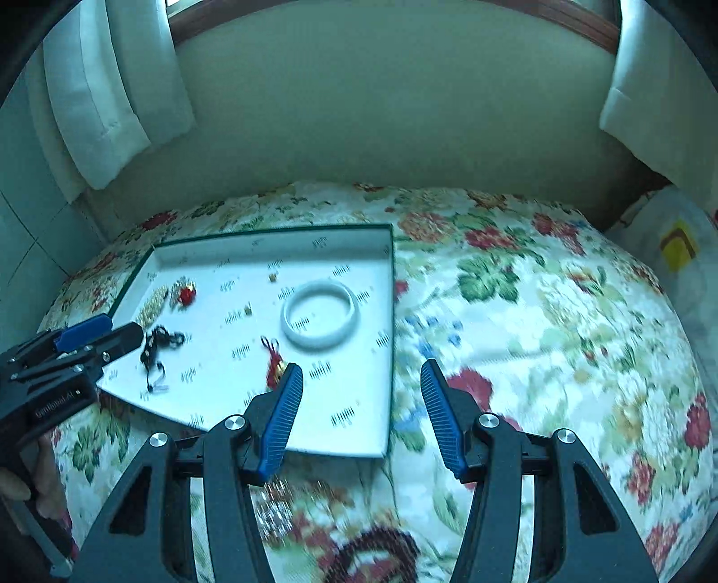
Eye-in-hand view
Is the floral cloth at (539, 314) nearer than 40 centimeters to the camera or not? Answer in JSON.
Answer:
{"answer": true}
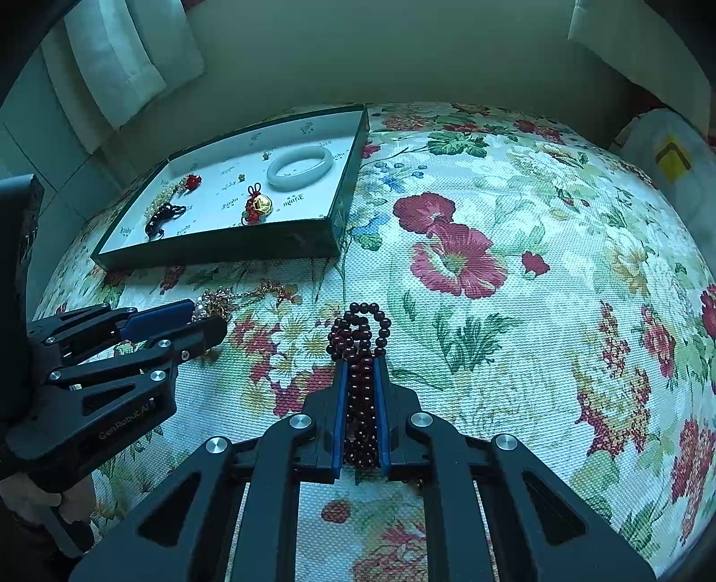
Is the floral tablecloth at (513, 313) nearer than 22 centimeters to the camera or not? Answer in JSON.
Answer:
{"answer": true}
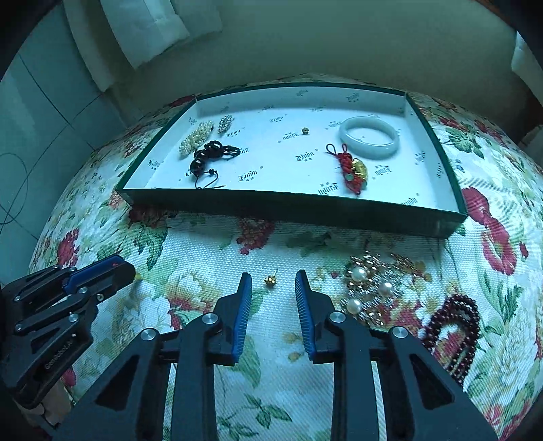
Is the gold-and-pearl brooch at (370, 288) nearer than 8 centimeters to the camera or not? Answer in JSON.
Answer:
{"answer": false}
